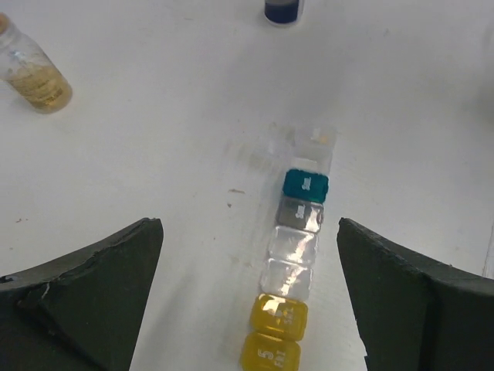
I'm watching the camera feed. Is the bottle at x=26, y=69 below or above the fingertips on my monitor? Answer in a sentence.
The bottle at x=26, y=69 appears above the fingertips in the camera image.
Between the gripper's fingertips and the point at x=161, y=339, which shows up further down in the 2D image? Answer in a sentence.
In the 2D image, the point at x=161, y=339 appears further down.
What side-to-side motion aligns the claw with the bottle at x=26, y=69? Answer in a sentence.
The lateral offset of the bottle at x=26, y=69 from the gripper fingertips is 8.8 inches to the left.
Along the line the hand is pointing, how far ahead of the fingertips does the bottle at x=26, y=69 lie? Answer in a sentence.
Along the gripper's pointing direction, the bottle at x=26, y=69 lies ahead of the fingertips by 7.9 inches.
